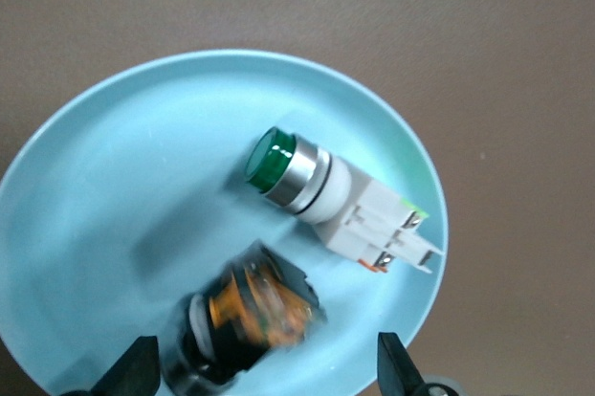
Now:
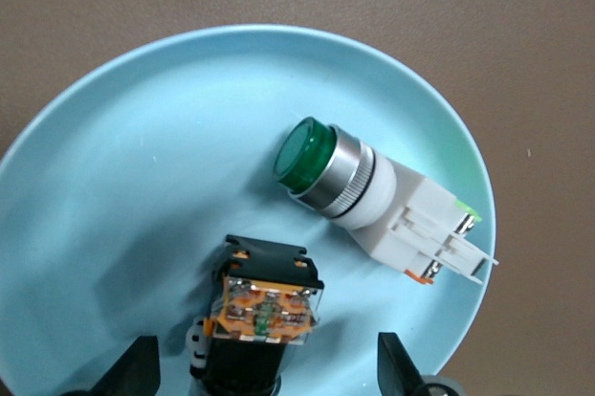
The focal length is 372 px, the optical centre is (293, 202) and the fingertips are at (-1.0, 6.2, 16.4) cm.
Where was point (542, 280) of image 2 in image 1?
[496, 270]
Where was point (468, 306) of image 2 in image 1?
[424, 292]
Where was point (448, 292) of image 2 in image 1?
[404, 280]
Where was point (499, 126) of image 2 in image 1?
[454, 132]
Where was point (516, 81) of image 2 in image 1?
[467, 92]
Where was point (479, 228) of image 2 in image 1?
[432, 223]
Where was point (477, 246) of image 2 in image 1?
[428, 239]
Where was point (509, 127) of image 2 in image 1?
[462, 133]
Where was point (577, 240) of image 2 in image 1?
[527, 234]
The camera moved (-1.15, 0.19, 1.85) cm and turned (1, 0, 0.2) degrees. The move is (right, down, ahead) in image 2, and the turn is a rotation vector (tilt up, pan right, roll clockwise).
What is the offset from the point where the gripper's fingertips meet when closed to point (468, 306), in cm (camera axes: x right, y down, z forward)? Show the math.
In image 1: (424, 292)
Lens distortion: small
With the camera's turn undone = (424, 292) rotated by (-1, 0, -0.2) degrees = (425, 298)
Shift in x = 425 − 468 = -43 px
Pixels from centre = 425 − 293 = 132 px
Depth = (focal length × move right − pixels from centre × move ahead) / shift = (372 × (-1.15) − 132 × 1.85) / (-43) = (-427.8 − 244.2) / (-43) = -672 / (-43) = 15.6 cm
Right of the camera = (x − centre x) × depth / focal length = (468 − 293) × 15.6 / 372 = 7.3 cm
Down from the camera = (y − centre y) × depth / focal length = (306 − 202) × 15.6 / 372 = 4.4 cm
Offset = (right, down, depth) − fingertips = (7.3, 4.4, 15.6) − (-1.0, 6.2, 16.4) = (8.3, -1.8, -0.8) cm
Is that point where the fingertips would close? no
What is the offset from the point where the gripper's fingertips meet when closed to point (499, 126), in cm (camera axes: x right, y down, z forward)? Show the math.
In image 1: (454, 132)
Lens distortion: small
With the camera's turn undone = (454, 132) rotated by (-1, 0, -0.2) degrees = (453, 138)
Shift in x = 453 − 499 = -46 px
Pixels from centre = 453 − 293 = 160 px
Depth = (focal length × move right − pixels from centre × move ahead) / shift = (372 × (-1.15) − 160 × 1.85) / (-46) = (-427.8 − 296) / (-46) = -723.8 / (-46) = 15.7 cm
Right of the camera = (x − centre x) × depth / focal length = (499 − 293) × 15.7 / 372 = 8.7 cm
Down from the camera = (y − centre y) × depth / focal length = (126 − 202) × 15.7 / 372 = -3.2 cm
Offset = (right, down, depth) − fingertips = (8.7, -3.2, 15.7) − (-1.0, 6.2, 16.4) = (9.7, -9.4, -0.7) cm
Is that point where the fingertips would close? no
